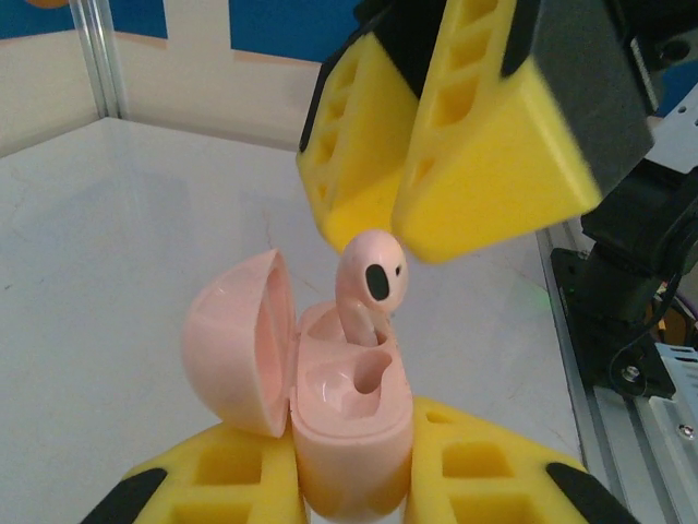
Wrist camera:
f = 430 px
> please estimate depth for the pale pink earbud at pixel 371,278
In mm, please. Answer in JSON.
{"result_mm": 78}
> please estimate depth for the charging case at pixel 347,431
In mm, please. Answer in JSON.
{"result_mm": 66}
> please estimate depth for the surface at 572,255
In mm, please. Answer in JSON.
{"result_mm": 491}
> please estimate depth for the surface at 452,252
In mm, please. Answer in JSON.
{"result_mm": 91}
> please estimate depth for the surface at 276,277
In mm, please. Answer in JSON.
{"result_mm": 82}
